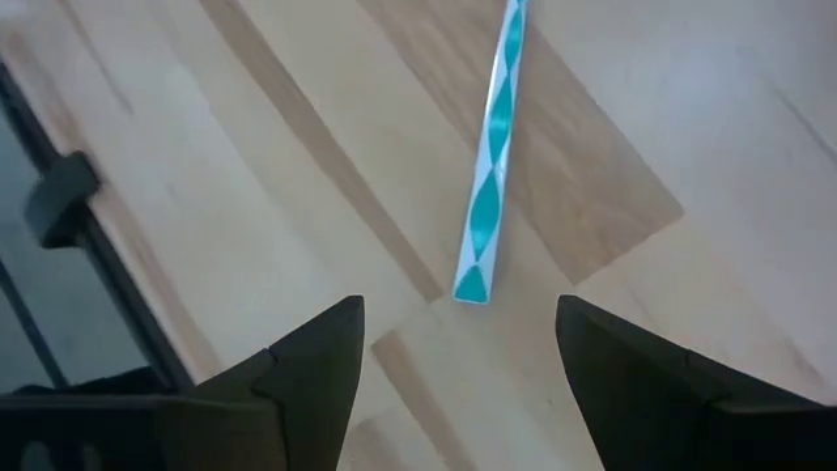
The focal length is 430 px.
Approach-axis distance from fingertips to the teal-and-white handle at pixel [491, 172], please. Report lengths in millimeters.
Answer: About 61 mm, forward only.
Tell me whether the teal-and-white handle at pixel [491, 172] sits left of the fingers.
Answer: no
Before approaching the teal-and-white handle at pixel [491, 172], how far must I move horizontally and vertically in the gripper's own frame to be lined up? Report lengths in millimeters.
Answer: You'd move 15 mm right and 24 mm up.
